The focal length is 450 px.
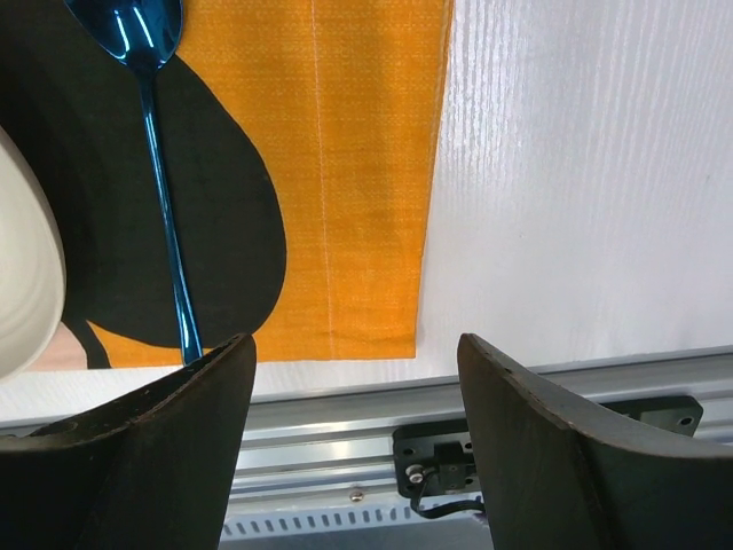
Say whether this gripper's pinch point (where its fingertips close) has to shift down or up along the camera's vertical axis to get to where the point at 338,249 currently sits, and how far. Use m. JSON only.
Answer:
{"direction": "up", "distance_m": 0.034}

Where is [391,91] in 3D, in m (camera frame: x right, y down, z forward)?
(0.010, -0.073, 0.175)

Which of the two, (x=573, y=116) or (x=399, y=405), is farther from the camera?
(x=399, y=405)

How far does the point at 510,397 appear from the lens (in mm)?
97

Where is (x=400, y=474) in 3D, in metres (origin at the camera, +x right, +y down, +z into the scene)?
(0.024, 0.136, 0.310)

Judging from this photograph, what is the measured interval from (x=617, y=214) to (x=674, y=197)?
0.026 meters

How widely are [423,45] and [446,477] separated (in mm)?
272

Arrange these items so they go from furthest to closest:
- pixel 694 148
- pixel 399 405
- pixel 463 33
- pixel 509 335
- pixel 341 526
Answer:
pixel 341 526, pixel 399 405, pixel 509 335, pixel 694 148, pixel 463 33

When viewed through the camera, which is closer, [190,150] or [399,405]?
[190,150]

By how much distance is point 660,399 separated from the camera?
287 millimetres

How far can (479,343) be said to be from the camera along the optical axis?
132 mm

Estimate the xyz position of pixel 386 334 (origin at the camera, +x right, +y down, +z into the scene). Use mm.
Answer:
(11, 30, 244)

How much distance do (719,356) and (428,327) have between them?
7.52 inches

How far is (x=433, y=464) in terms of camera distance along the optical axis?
0.307 meters

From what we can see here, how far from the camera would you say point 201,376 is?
10.2 cm

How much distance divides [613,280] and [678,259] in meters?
0.034

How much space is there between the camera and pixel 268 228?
0.206m

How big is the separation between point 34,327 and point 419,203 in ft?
0.622

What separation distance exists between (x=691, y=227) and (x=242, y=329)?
0.764ft

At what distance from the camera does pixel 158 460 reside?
7.7 centimetres

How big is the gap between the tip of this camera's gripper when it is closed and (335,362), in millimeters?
115

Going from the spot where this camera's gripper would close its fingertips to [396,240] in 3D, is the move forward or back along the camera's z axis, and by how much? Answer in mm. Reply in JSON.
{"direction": "forward", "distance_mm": 63}

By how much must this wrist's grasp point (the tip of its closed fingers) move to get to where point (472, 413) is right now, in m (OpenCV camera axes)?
(0.034, 0.019, -0.020)

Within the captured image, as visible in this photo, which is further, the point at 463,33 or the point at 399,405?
the point at 399,405

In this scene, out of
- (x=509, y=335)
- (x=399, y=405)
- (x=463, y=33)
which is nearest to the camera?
(x=463, y=33)

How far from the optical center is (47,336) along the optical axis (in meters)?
0.202

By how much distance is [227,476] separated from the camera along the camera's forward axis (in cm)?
11.7
